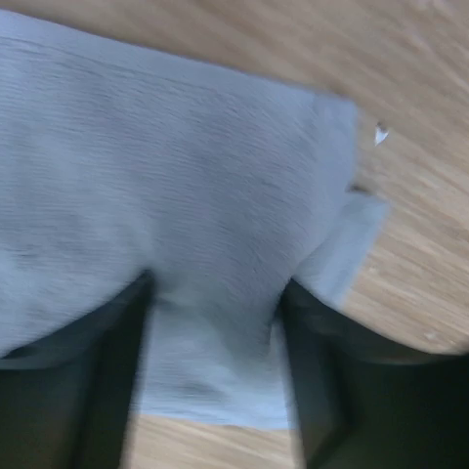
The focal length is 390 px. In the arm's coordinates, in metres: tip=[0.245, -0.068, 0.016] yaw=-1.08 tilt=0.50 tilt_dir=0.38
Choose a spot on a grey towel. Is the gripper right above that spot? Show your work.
Grey towel: pixel (82, 160)
Spot straight below the gripper: (216, 278)
Error right in the image ≈ -0.047 m
Error up in the image ≈ 0.048 m
Image right, in the arm's axes = (cos(yaw), sin(yaw)) = (cos(-1.08), sin(-1.08)) = (0.471, -0.882)
Image up, in the arm's axes = (-sin(yaw), cos(yaw)) = (0.882, 0.471)
Move = error right × image right + error up × image up = -0.047 × (0.471, -0.882) + 0.048 × (0.882, 0.471) = (0.020, 0.064) m
Target = tip + move = (0.245, -0.068) + (0.020, 0.064) = (0.265, -0.004) m
Length of the move = √(0.020² + 0.064²) = 0.067 m
Lined up (within 0.02 m)? 0.067 ≥ 0.02, so no
